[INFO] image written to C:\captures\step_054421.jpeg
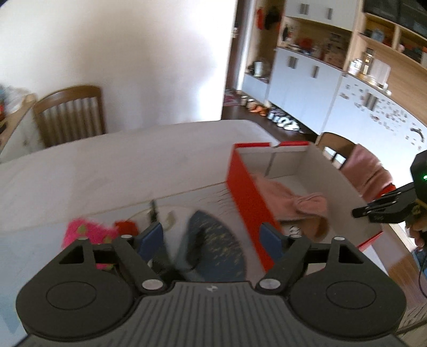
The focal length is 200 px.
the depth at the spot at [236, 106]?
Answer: approx. 107.6 inches
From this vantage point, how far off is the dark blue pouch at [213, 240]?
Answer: approx. 13.5 inches
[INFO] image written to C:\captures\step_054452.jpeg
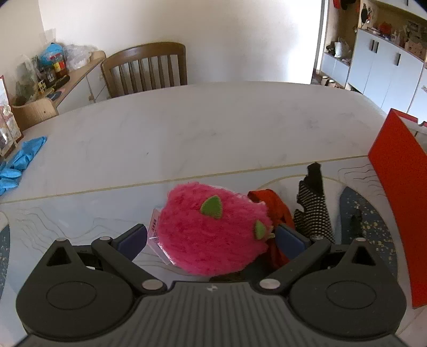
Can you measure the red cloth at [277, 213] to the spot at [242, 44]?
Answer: approx. 42.7 inches
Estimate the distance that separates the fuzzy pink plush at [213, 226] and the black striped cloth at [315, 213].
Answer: approx. 4.3 inches
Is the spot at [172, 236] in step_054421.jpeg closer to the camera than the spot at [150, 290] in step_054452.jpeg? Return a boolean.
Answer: false
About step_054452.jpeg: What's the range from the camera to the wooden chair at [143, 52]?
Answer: approx. 31.8 inches
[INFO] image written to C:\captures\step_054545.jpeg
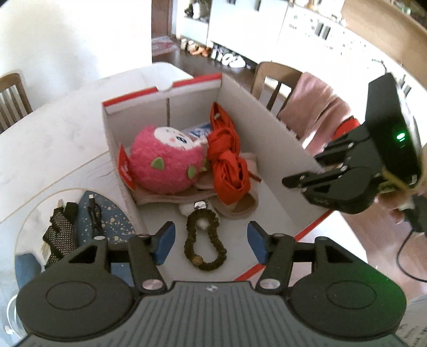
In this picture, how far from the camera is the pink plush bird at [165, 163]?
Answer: approx. 8.4 inches
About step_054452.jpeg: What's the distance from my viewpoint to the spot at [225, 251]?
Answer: approx. 4.8 inches
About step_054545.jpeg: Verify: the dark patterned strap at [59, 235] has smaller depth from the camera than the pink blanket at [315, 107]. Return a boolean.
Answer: true
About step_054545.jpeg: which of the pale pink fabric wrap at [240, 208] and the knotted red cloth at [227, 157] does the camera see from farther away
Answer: the pale pink fabric wrap
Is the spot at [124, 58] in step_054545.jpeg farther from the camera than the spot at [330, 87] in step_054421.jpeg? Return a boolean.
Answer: false
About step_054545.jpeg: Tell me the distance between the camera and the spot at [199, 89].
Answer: approx. 12.2 inches
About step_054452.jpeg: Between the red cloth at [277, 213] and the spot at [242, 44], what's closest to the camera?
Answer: the red cloth at [277, 213]
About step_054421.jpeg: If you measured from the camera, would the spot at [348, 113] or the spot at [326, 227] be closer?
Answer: the spot at [326, 227]
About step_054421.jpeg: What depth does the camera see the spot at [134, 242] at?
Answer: approx. 3.9 inches
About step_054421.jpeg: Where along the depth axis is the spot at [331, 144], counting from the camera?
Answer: approx. 28.0 inches
